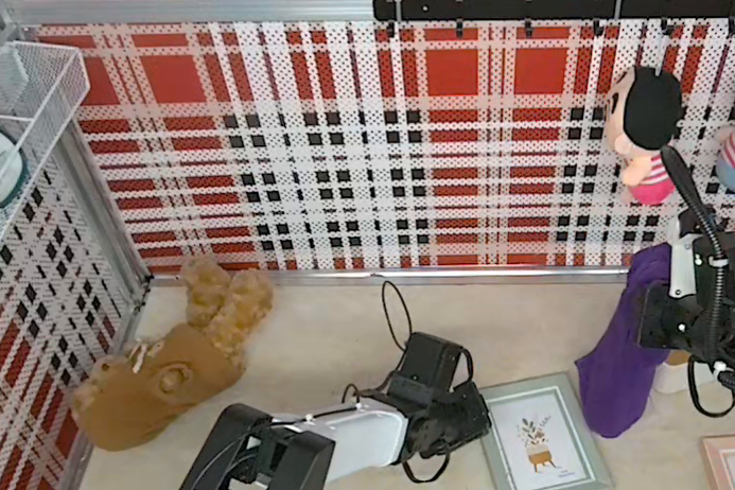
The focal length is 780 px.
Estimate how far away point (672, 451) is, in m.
1.022
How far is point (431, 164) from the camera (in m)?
1.137
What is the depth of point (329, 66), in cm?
100.2
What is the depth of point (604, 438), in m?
1.024
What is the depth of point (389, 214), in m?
1.213
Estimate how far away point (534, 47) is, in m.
0.982
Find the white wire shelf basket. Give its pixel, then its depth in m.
(34, 90), 0.921 m
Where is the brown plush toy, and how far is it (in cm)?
(126, 396), 98.8 cm
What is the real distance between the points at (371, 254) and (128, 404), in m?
0.460
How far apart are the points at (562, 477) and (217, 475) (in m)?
0.519
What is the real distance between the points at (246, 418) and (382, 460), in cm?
18.3
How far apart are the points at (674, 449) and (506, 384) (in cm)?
24.3
